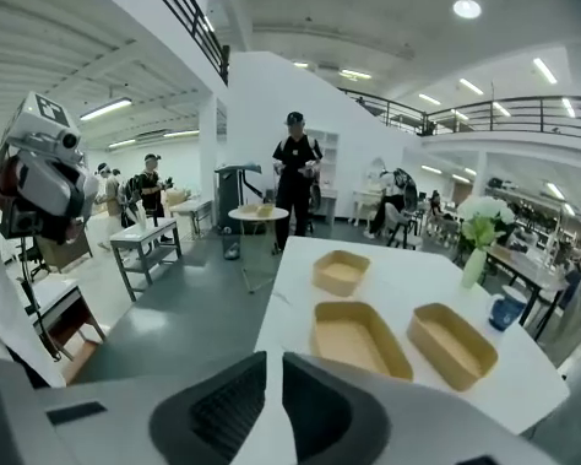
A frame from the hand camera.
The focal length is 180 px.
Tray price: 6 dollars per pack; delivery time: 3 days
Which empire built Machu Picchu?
Machu Picchu was built by the Inca Empire.

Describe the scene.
A wide-angle view shows a large, bright indoor workspace with white walls, ceiling lights and a railed upper level. A white table in front holds several items, with black gripper fingers at the bottom edge. Several people are standing or sitting around other tables in the background.

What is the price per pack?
The price is 6 dollars per pack.

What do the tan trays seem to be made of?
They look like they are made of paperboard or cardboard.

For this image, determine the depth of the containers at pixel [360, 340]. (Unit: centimetres) Answer in a sentence.
It's 27 centimeters away.

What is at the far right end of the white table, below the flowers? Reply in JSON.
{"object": "blue cup"}

